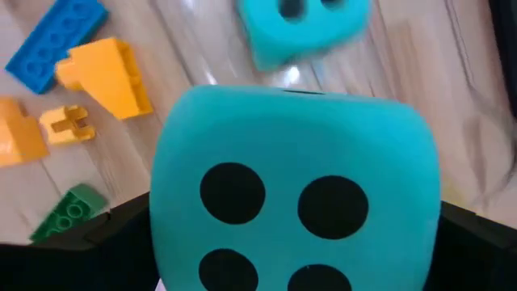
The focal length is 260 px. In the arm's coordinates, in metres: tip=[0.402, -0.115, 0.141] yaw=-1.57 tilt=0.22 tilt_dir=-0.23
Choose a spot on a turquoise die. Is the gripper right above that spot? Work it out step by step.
Turquoise die: at (295, 184)
Where the gripper would land: (284, 191)
Error right in the image: about -0.003 m
Error up in the image: about 0.015 m
Image right, in the arm's axes = (cos(yaw), sin(yaw)) = (cos(-1.57), sin(-1.57)) = (0.001, -1.000)
Image up, in the arm's axes = (-sin(yaw), cos(yaw)) = (1.000, 0.001)
Move = error right * image right + error up * image up = -0.003 * (0.001, -1.000) + 0.015 * (1.000, 0.001) = (0.015, 0.003) m
Goal = tip + move = (0.402, -0.115) + (0.015, 0.003) = (0.417, -0.112) m
Distance to move = sqrt(0.015^2 + 0.003^2) = 0.015 m
Lined up (within 0.02 m)? 0.015 < 0.02, so yes
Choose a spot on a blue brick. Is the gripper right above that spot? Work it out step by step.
Blue brick: at (74, 18)
Where the gripper would land: (284, 191)
Error right in the image: about -0.158 m
Error up in the image: about 0.106 m
Image right, in the arm's axes = (cos(yaw), sin(yaw)) = (cos(-1.57), sin(-1.57)) = (0.001, -1.000)
Image up, in the arm's axes = (-sin(yaw), cos(yaw)) = (1.000, 0.001)
Move = error right * image right + error up * image up = -0.158 * (0.001, -1.000) + 0.106 * (1.000, 0.001) = (0.106, 0.158) m
Goal = tip + move = (0.402, -0.115) + (0.106, 0.158) = (0.508, 0.043) m
Distance to move = sqrt(0.106^2 + 0.158^2) = 0.190 m
Lined up (within 0.02 m)? 0.190 >= 0.02, so no
